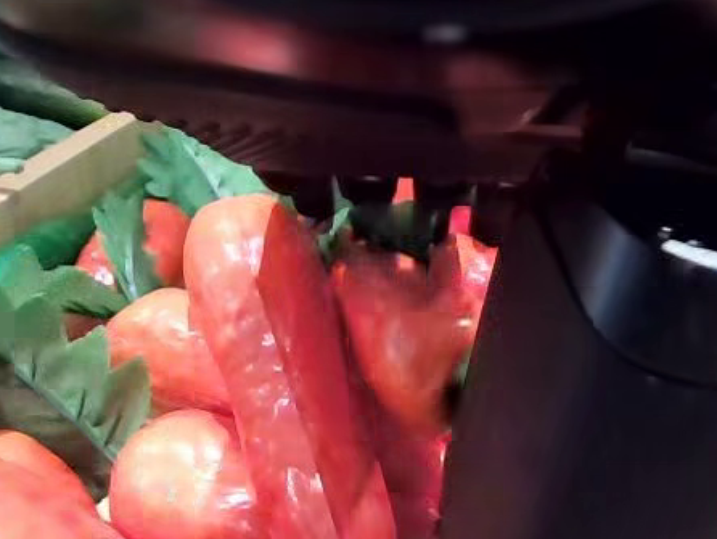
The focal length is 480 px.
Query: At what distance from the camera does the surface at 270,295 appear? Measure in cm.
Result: The depth is 10.6 cm.
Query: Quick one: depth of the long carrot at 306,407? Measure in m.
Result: That's 0.097 m.
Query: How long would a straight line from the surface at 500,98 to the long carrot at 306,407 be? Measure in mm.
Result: 71 mm
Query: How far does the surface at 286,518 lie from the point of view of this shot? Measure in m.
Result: The depth is 0.092 m.
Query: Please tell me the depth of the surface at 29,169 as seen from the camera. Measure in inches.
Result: 9.6 in, roughly.
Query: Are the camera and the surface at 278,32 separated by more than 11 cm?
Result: Nope
